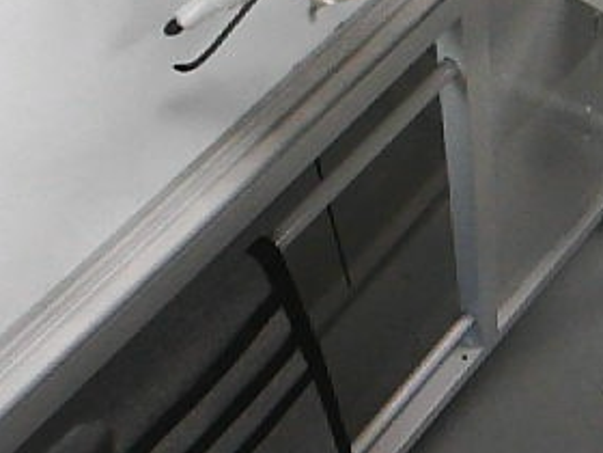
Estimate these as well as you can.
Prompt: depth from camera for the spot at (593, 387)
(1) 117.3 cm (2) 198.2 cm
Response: 1

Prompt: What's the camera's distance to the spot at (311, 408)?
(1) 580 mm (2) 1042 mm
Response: 1

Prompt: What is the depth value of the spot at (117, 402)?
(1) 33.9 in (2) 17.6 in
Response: 2

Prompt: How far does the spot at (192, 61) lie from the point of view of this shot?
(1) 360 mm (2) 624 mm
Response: 1

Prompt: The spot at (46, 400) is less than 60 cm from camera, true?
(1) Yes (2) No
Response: 1

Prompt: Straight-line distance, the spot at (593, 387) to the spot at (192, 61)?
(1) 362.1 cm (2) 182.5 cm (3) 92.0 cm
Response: 3

